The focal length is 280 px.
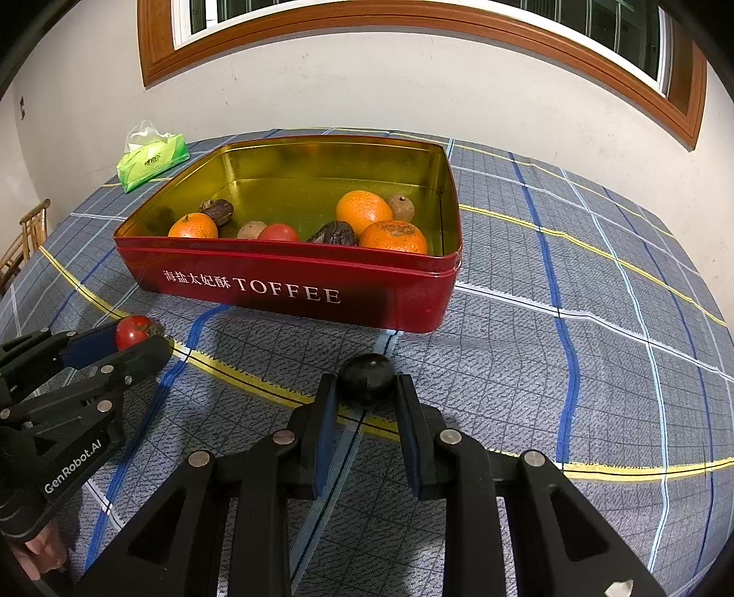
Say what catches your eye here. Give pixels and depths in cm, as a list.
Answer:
- dark round fruit (368, 373): 11.0 cm

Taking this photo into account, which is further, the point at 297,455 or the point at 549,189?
the point at 549,189

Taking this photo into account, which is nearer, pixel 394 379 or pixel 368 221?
pixel 394 379

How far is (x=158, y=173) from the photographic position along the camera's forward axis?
34.5 centimetres

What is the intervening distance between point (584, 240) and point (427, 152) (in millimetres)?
186

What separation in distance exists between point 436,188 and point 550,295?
144 millimetres

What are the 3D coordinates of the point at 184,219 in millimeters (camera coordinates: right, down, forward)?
(-135, -68, 170)

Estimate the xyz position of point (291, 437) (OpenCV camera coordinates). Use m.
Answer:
(-0.022, 0.038, 0.077)

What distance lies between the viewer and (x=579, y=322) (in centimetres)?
15.4

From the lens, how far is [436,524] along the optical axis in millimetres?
88

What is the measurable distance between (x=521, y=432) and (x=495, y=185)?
0.913 feet

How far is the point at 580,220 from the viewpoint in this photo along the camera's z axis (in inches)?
9.83

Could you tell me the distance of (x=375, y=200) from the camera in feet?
0.587

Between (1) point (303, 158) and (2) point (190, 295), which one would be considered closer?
(2) point (190, 295)

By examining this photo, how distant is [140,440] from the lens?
4.02 inches

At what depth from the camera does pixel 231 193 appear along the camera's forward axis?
266 millimetres

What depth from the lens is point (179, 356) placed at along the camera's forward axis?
13.6 centimetres

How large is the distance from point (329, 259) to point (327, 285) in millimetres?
16
